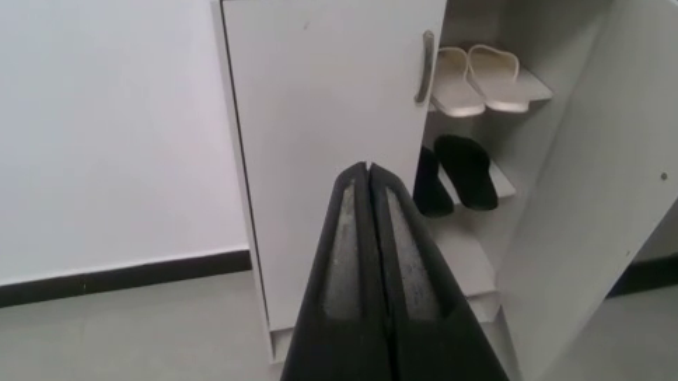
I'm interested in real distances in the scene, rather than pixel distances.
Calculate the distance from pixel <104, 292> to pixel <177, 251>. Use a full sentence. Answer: The 3D distance between pixel <104, 292> and pixel <177, 251> comes to 21.1 centimetres.
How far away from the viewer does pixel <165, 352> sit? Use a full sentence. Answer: Pixel <165, 352> sits 99.8 centimetres from the camera.
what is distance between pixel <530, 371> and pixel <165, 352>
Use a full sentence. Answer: As the crow flies, pixel <530, 371> to pixel <165, 352> is 77.0 centimetres.
